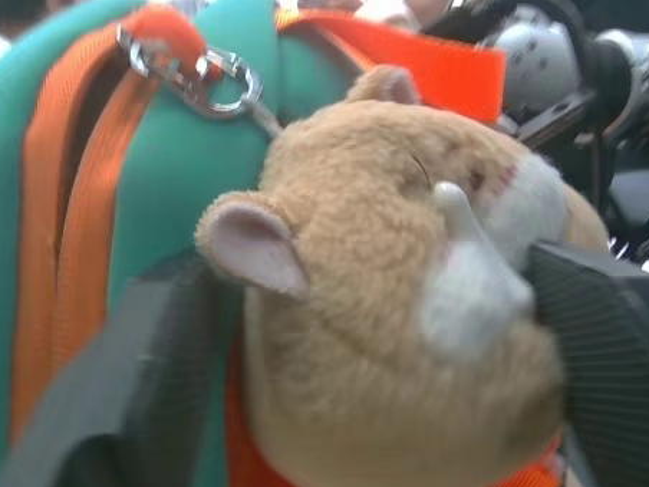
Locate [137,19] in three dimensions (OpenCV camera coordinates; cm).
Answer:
(-3.5, -4.2, 10.3)

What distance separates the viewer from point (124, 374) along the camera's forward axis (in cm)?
6.4

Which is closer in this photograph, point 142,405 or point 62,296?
point 142,405

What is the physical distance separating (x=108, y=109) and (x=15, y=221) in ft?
0.082

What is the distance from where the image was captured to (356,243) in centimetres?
8.6

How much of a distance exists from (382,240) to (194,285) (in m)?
0.029

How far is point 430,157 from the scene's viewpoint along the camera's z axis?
9.5 centimetres

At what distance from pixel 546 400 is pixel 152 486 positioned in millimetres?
56

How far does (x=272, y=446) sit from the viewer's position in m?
0.089

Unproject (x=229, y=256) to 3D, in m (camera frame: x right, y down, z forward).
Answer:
(-0.014, 0.002, 0.082)

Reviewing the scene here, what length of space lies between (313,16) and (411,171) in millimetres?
62

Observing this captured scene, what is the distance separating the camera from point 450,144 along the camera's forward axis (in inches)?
3.84

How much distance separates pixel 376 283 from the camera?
85 mm

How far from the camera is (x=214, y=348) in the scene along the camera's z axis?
89mm

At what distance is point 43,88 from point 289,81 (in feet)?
0.163

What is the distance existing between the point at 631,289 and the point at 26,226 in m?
0.093

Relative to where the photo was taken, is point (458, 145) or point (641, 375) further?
point (458, 145)

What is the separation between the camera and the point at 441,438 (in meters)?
0.082

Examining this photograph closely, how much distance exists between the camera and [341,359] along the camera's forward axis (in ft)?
0.270

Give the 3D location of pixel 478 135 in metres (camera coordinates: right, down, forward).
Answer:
(0.028, -0.019, 0.102)
